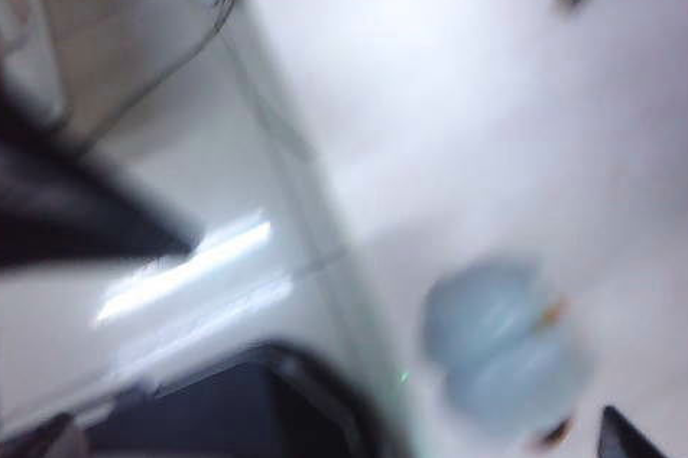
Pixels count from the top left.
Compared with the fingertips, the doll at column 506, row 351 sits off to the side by 0.03 m to the right.
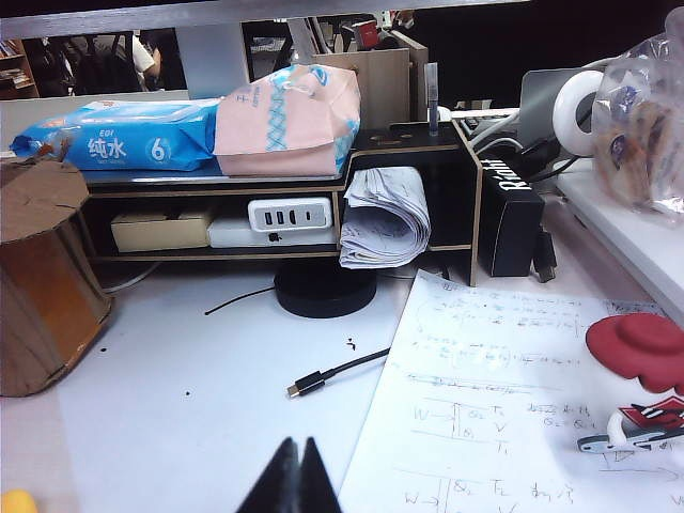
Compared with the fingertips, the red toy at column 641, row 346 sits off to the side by 0.17 m to the right.
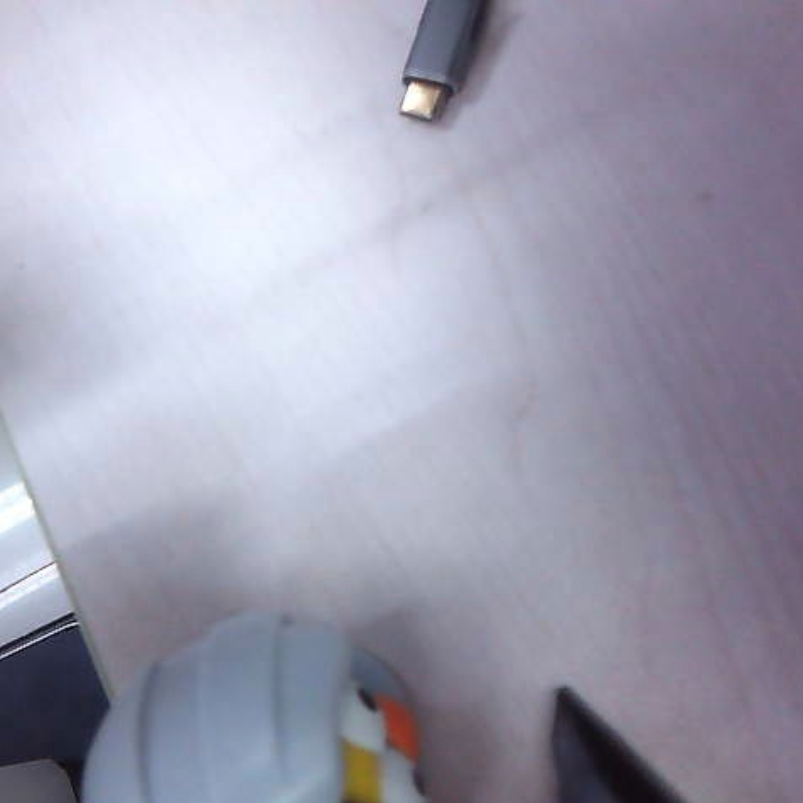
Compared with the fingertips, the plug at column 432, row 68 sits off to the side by 0.03 m to the right.
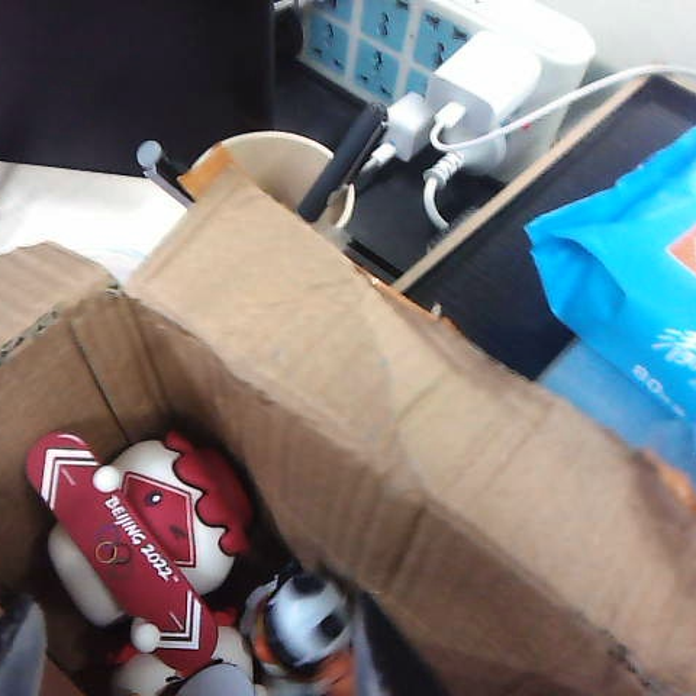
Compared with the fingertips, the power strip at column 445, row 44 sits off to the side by 0.10 m to the right.
